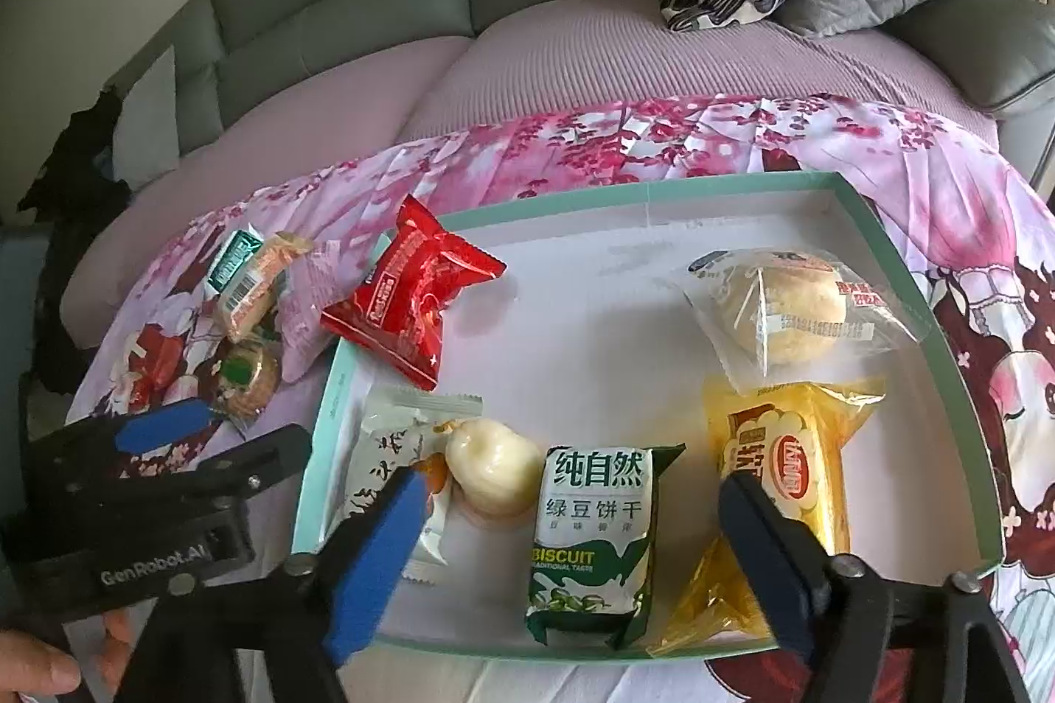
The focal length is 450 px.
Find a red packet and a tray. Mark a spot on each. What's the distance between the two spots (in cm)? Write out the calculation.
Red packet: pixel (391, 313), depth: about 21.0 cm
Tray: pixel (551, 340), depth: about 22.9 cm
Difference in the image plane: about 7.9 cm
Depth difference = 22.9 - 21.0 = 1.9 cm
Straight-line distance = sqrt(difference in the image plane^2 + depth difference^2) = sqrt(7.9^2 + 1.9^2) = 8.1 cm
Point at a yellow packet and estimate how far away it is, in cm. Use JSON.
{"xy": [788, 433], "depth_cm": 12.7}
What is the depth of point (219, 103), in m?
0.85
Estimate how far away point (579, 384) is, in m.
0.21
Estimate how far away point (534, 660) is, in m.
0.13
